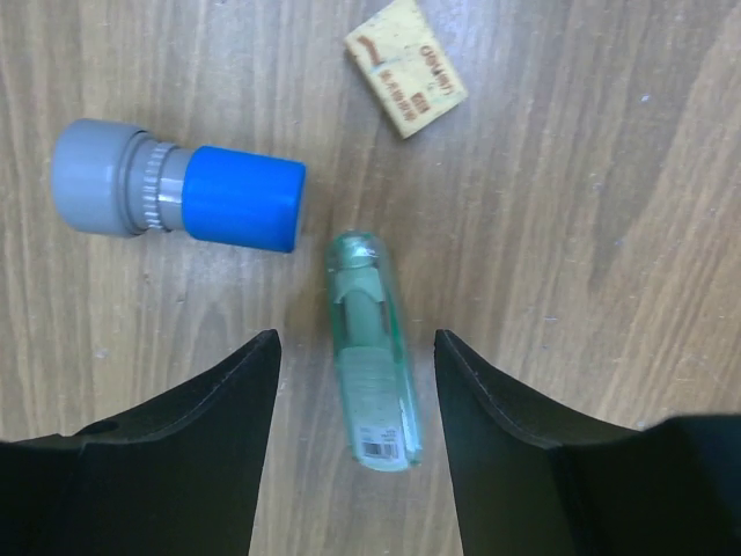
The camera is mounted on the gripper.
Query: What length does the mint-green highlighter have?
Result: approx. 3.3 inches
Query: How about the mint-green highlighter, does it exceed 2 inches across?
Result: no
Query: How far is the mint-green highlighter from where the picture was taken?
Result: approx. 5.8 inches
